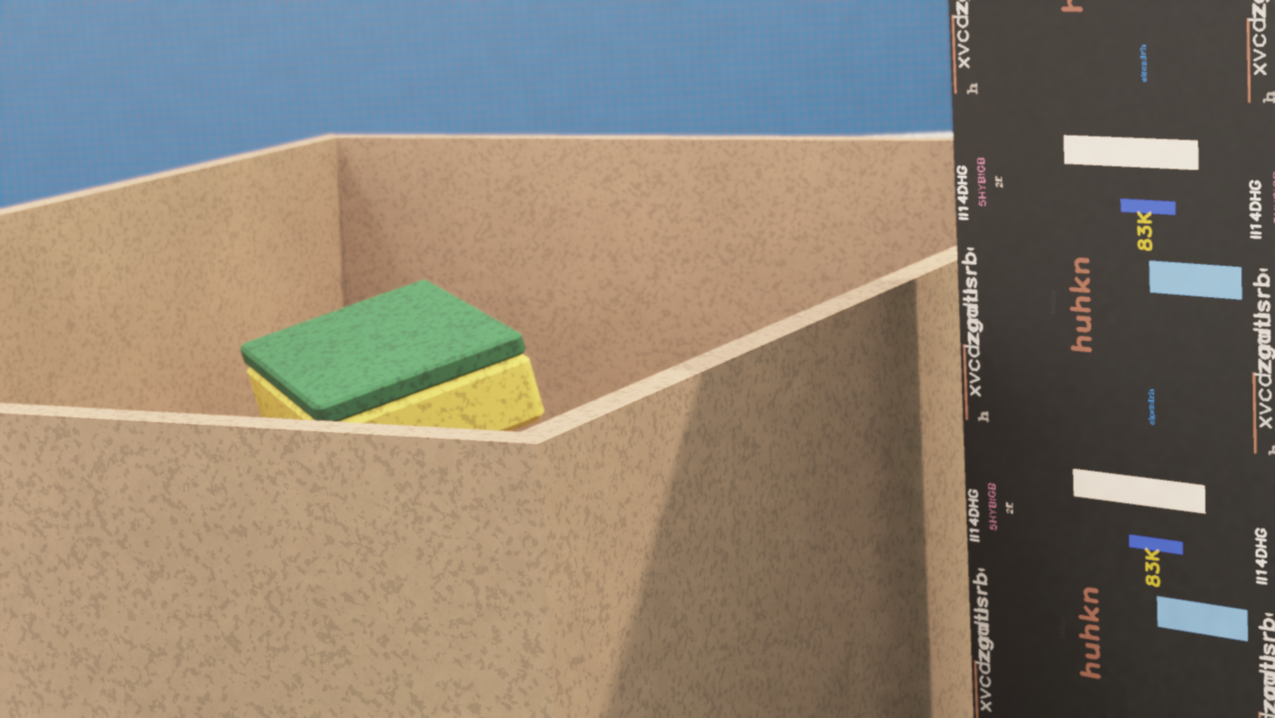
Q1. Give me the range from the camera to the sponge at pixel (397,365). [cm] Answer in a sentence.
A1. It's roughly 80.1 centimetres from the lens.

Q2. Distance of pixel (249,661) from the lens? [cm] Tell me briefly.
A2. Roughly 53.3 centimetres.

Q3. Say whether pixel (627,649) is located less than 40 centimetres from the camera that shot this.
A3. no

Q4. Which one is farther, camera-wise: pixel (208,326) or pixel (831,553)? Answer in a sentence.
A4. I think pixel (208,326).

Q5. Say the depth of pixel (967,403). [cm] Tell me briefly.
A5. Close to 60.0 centimetres.

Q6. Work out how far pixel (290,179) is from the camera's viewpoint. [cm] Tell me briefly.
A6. Approximately 95.0 centimetres.

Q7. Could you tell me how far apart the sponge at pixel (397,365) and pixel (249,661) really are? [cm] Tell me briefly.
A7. Estimated: 27.3 centimetres.

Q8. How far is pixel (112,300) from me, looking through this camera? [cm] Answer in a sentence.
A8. The depth is 87.2 centimetres.

